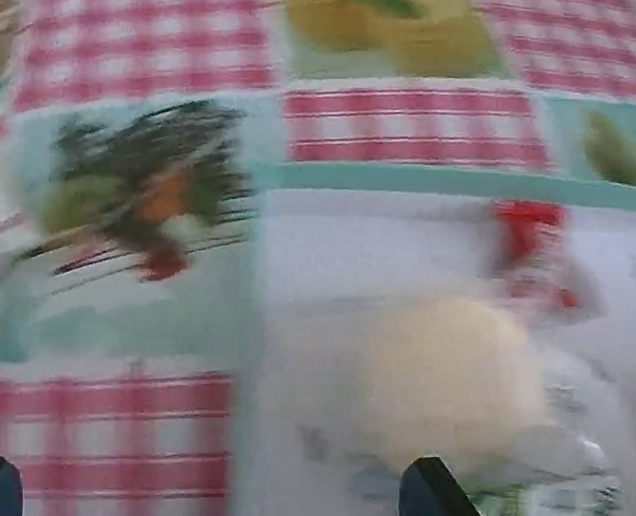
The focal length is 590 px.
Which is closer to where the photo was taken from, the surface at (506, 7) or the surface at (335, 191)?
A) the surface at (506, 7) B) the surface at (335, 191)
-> B
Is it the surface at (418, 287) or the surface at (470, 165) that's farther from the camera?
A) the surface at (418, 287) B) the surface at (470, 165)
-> B
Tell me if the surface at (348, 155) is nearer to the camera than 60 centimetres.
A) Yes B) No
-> A
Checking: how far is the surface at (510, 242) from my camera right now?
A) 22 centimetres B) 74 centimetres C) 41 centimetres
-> A
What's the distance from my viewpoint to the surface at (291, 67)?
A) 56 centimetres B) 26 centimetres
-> B
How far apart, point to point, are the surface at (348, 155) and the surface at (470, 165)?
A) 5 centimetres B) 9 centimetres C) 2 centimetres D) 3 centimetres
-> A
